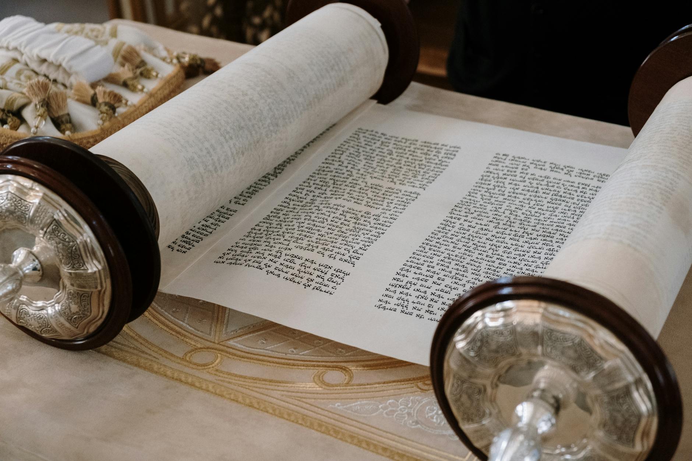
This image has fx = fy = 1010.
<question>Camera-to-engraved silver decoration at (547, 387) range (millimetres)?</question>
<answer>801 mm</answer>
<question>Compute the depth of the spot at pixel (583, 325) in camera coordinates. Give it in millimetres.</question>
<answer>788 mm</answer>
<question>Give me the depth of the spot at pixel (202, 189). Give it in millimetres.</question>
<answer>1093 mm</answer>
<question>What's the camera's distance to the spot at pixel (452, 332) (millimetres)?</question>
<answer>838 mm</answer>
<question>What's the length of the vector from the engraved silver decoration at (547, 387) to the spot at pixel (583, 325) (millimetres)?</question>
<answer>58 mm</answer>
<question>Find the real distance, not the image one, between the spot at pixel (452, 332) and the spot at pixel (202, 189). Give it in millimetres.</question>
<answer>375 mm</answer>
